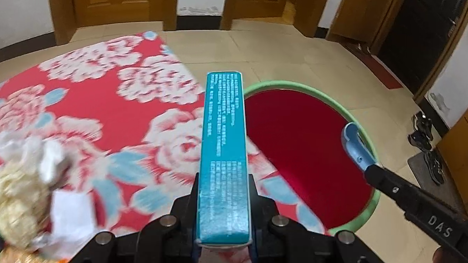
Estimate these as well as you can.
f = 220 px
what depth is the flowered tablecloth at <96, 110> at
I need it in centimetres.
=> roughly 21.2 cm
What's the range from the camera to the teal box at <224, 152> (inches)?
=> roughly 3.6 in
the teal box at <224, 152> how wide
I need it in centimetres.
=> roughly 2.0 cm
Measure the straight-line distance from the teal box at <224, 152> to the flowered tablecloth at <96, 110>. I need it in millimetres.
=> roughly 191 mm
